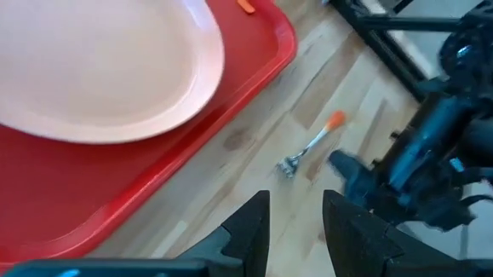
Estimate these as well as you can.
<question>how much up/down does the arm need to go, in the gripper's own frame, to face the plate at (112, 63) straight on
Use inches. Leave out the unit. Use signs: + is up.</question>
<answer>1.9</answer>
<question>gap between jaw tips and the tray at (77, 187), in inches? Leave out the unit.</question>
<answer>8.6</answer>
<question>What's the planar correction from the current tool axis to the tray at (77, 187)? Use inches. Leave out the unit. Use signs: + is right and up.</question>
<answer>(-7.1, -1.9)</answer>
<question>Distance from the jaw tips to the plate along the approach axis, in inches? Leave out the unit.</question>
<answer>7.9</answer>
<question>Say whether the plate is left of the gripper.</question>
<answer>yes</answer>
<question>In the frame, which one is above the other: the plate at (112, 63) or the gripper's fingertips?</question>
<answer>the plate at (112, 63)</answer>
